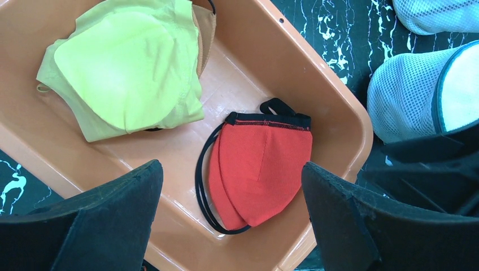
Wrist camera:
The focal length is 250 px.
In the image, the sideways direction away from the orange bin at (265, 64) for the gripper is left.
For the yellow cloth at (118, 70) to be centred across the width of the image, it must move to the right.
